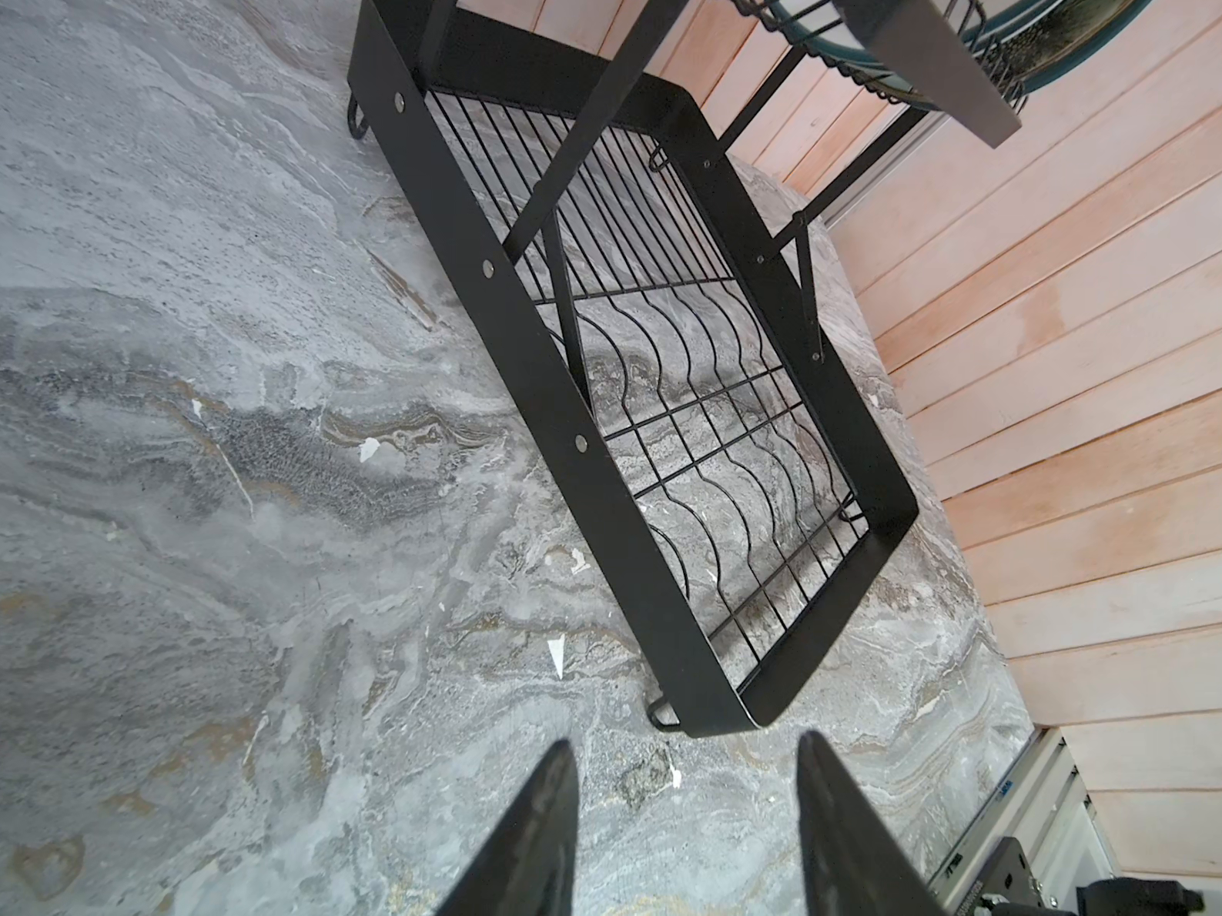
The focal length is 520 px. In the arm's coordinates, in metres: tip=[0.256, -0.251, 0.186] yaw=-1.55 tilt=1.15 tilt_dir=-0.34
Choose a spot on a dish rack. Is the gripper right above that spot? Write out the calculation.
Dish rack: pixel (553, 393)
Spot straight below the gripper: (421, 798)
Offset right in the image ≈ 0.006 m
Offset up in the image ≈ 0.159 m
Image right, in the arm's axes = (cos(yaw), sin(yaw)) = (cos(-1.55), sin(-1.55)) = (0.021, -1.000)
Image up, in the arm's axes = (-sin(yaw), cos(yaw)) = (1.000, 0.021)
Move = offset right · image right + offset up · image up = 0.006 · (0.021, -1.000) + 0.159 · (1.000, 0.021) = (0.159, -0.003) m
Target = tip + move = (0.256, -0.251) + (0.159, -0.003) = (0.415, -0.254) m
Length of the move = √(0.159² + (-0.003)²) = 0.159 m
Lined up (within 0.02 m)? 0.159 ≥ 0.02, so no
